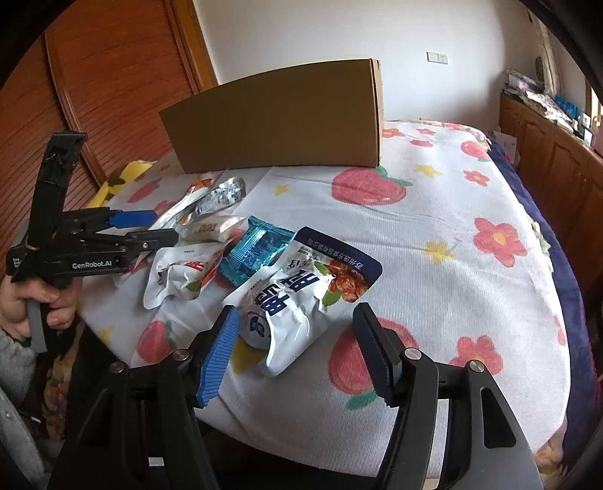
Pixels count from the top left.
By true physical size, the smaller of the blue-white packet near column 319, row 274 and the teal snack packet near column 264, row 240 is the teal snack packet.
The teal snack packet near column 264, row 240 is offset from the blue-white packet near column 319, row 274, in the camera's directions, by 3 cm left, 2 cm up and 3 cm forward.
